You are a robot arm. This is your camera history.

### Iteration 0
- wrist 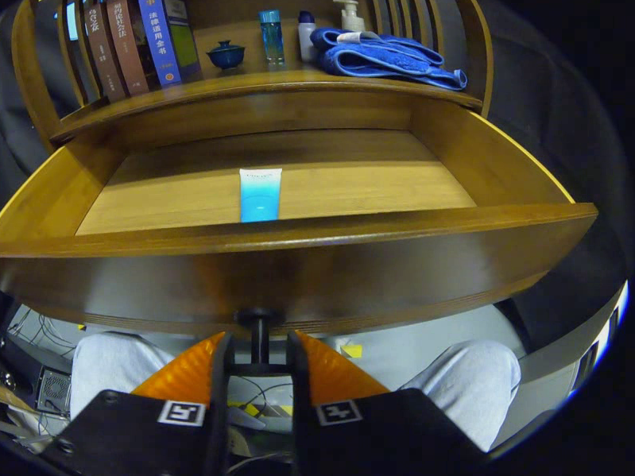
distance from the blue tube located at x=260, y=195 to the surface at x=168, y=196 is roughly 0.112 meters
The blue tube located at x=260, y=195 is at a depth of 0.257 meters.

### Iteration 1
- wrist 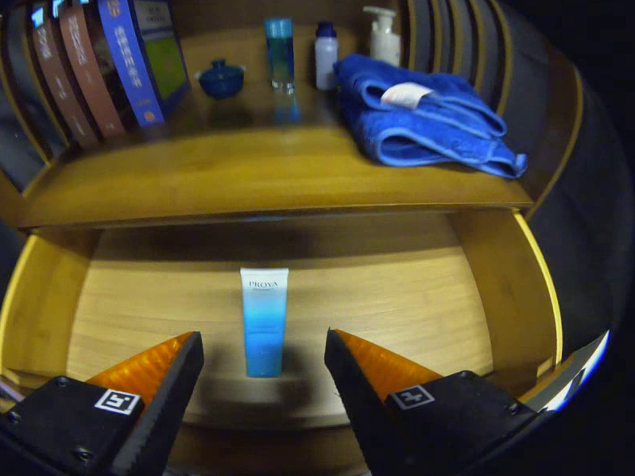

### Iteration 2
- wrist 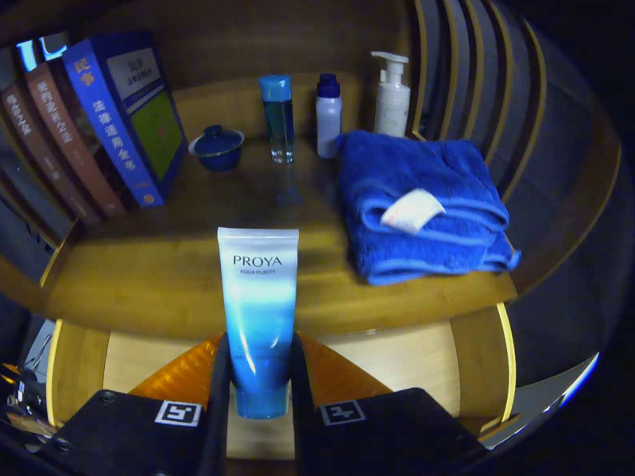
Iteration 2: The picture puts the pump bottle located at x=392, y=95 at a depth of 0.281 meters.

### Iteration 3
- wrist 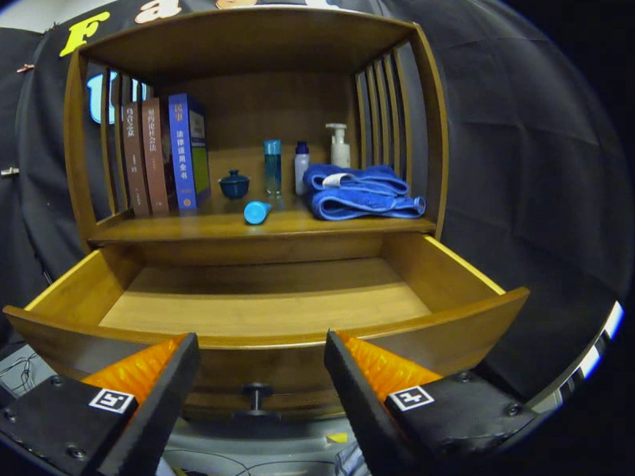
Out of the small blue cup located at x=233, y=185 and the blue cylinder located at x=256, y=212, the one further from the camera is the small blue cup.
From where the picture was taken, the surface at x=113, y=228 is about 0.337 meters away.
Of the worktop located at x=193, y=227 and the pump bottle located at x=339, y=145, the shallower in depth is the worktop.
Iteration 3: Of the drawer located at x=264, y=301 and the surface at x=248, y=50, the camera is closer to the drawer located at x=264, y=301.
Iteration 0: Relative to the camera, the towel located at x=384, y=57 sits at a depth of 0.223 meters.
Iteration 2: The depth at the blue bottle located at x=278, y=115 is 0.292 meters.
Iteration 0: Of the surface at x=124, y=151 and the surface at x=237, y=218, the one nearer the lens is the surface at x=237, y=218.
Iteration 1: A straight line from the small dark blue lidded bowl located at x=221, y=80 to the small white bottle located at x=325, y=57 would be 0.154 meters long.
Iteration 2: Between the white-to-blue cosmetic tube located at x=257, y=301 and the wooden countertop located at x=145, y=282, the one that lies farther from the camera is the wooden countertop.
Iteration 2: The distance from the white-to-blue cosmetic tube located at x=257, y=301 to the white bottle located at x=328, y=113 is 0.288 meters.
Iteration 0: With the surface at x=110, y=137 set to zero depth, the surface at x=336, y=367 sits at -0.177 meters.
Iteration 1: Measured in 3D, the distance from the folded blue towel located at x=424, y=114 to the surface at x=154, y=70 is 0.321 meters.
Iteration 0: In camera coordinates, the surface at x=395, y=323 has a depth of 0.151 meters.
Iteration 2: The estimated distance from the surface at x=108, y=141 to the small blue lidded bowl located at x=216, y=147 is 0.141 meters.
